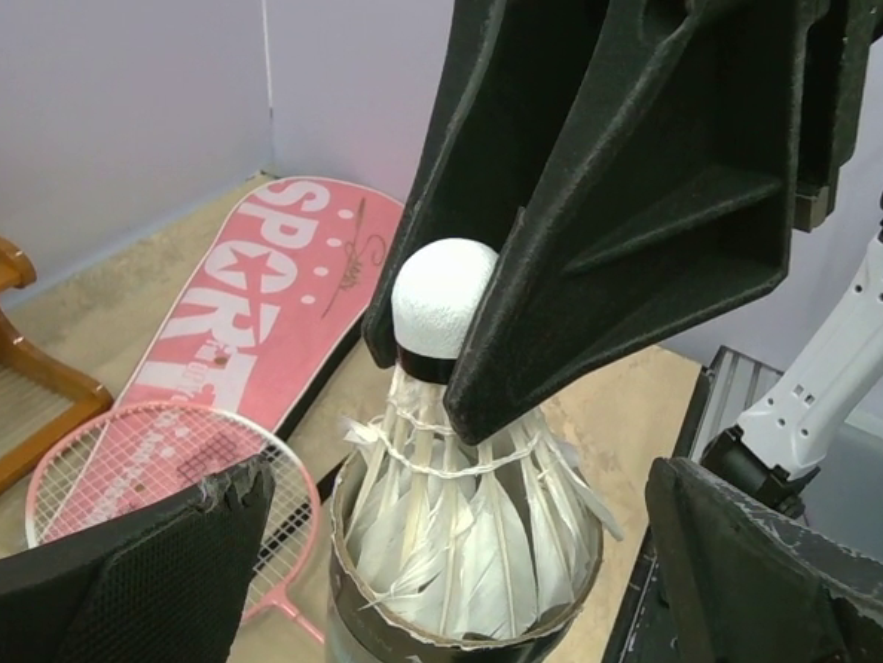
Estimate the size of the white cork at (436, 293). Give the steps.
Physical size ≈ 2.5 cm
Endpoints: (413, 352), (459, 238)
Apparent size = √((459 - 413)² + (352 - 238)²) = 123 px
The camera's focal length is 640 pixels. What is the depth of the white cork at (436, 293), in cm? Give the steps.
Depth = focal length × physical size / apparent size = 640 × 2.5 / 123 = 13.0 cm
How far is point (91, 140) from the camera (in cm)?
70.1
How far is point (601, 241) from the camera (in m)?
0.122
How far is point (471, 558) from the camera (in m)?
0.135
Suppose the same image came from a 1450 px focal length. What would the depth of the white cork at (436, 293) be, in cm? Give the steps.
Depth = focal length × physical size / apparent size = 1450 × 2.5 / 123 = 29.5 cm
